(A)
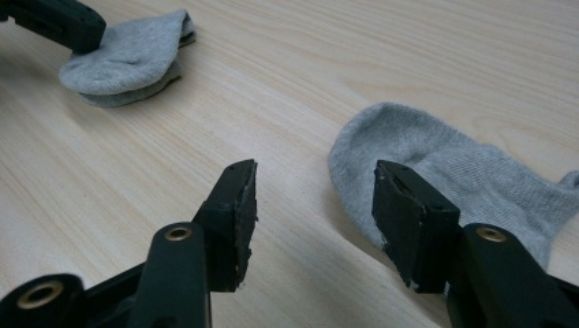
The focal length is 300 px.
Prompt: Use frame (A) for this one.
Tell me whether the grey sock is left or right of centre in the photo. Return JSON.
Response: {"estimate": "left"}

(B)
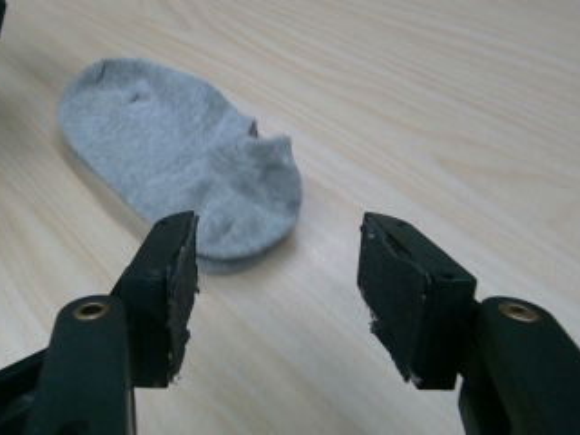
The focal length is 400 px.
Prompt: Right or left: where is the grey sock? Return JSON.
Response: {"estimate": "left"}

